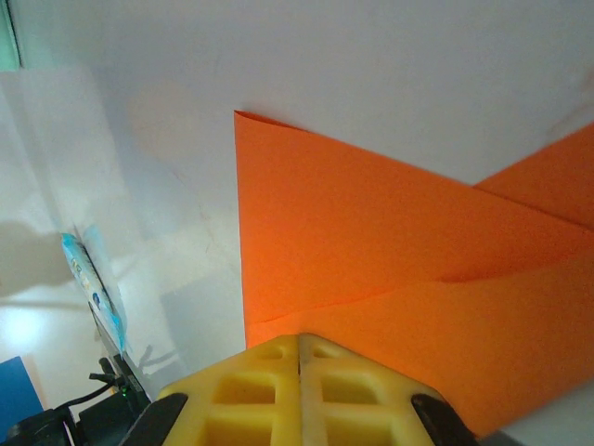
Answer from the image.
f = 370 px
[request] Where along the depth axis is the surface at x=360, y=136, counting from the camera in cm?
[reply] 6.1
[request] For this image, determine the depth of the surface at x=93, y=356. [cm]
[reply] 70.6
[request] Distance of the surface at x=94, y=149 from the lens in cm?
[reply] 23.2
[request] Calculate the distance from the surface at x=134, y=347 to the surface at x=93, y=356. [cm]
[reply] 42.2
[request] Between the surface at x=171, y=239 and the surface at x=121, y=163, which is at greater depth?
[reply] surface at x=121, y=163
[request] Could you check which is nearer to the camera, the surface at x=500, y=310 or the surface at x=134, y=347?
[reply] surface at x=500, y=310
